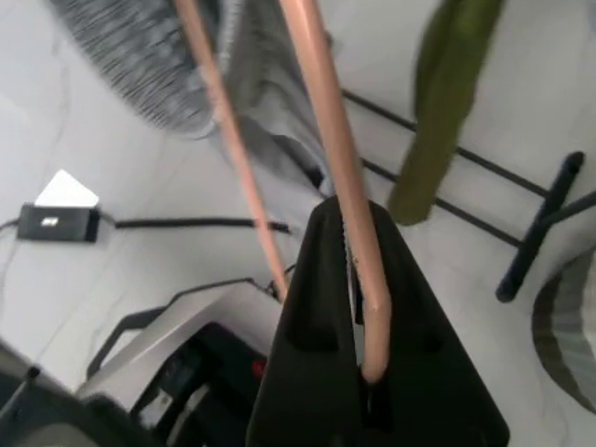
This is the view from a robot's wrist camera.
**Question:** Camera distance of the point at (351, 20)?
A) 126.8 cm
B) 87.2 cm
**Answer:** A)

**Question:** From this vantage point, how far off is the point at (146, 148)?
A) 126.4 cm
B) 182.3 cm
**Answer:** A)

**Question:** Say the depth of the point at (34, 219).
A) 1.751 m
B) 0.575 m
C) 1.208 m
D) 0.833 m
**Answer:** C)

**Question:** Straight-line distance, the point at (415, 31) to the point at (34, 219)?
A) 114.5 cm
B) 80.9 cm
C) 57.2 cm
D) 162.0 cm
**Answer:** A)

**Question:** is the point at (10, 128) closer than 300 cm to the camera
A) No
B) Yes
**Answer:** B)

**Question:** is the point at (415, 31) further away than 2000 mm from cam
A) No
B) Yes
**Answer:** A)

